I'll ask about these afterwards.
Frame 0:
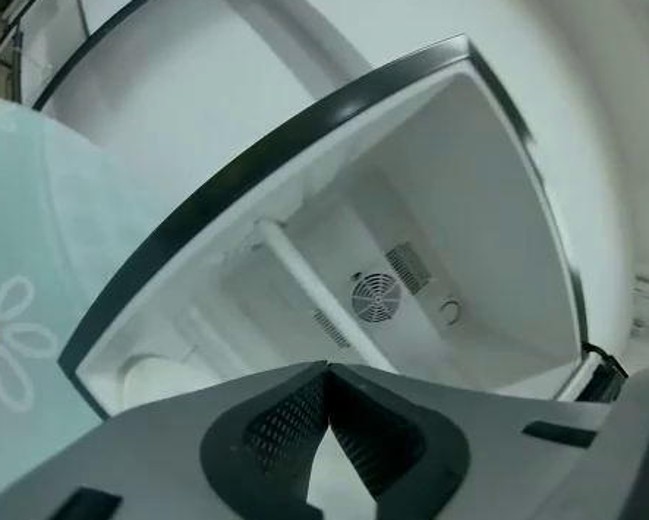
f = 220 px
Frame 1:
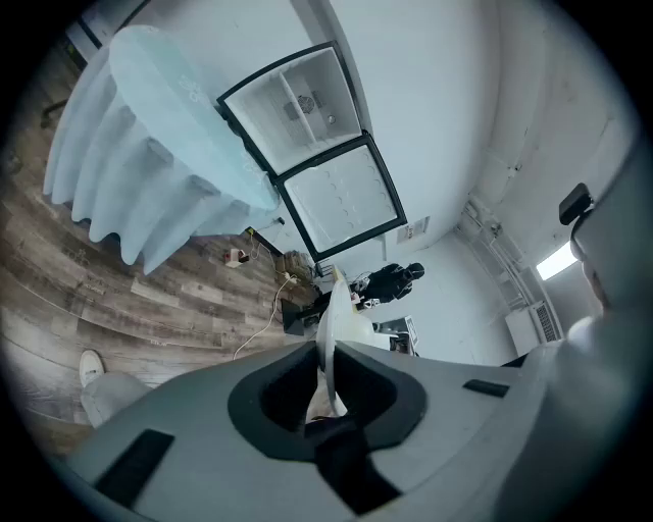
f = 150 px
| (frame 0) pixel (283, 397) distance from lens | 7.2 centimetres |
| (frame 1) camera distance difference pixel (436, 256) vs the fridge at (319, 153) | 195.0 centimetres |
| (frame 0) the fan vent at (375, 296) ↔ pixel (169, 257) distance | 28.0 centimetres |
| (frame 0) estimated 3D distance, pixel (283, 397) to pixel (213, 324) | 28.5 centimetres |
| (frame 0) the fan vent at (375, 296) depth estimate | 33.2 centimetres |
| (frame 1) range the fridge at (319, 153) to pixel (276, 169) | 19.0 centimetres |
